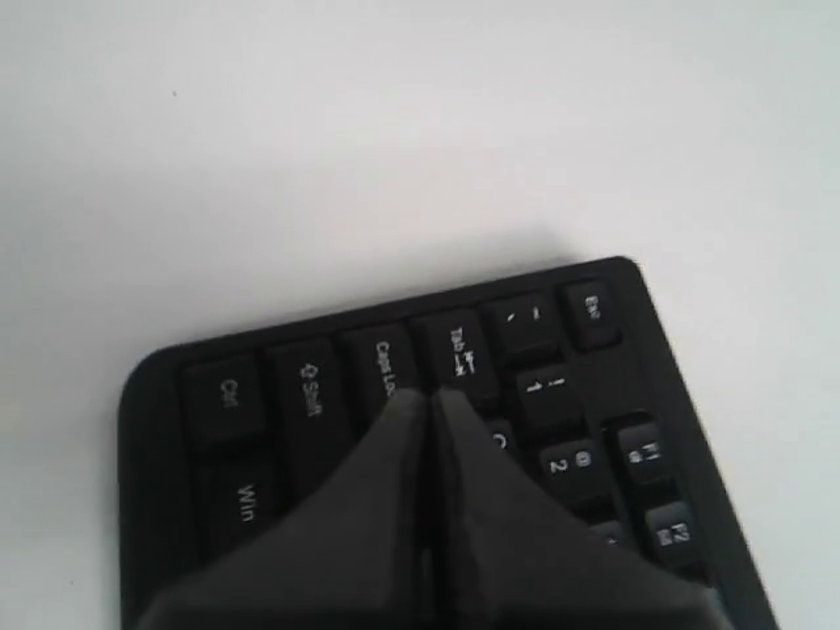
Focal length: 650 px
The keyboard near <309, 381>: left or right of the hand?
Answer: Left
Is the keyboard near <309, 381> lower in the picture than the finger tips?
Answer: No
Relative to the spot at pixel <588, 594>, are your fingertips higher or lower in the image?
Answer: Higher
